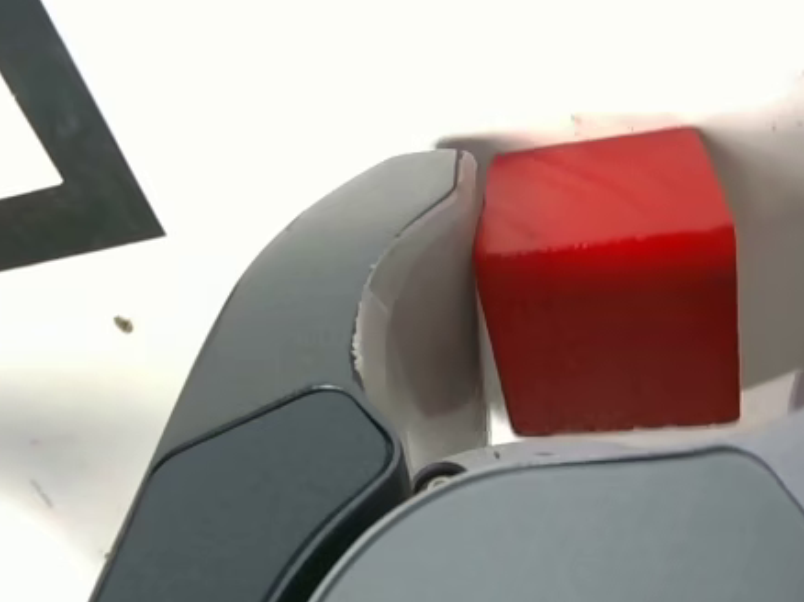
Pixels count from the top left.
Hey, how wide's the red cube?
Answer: 3.9cm
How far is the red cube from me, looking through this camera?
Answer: 10.9cm
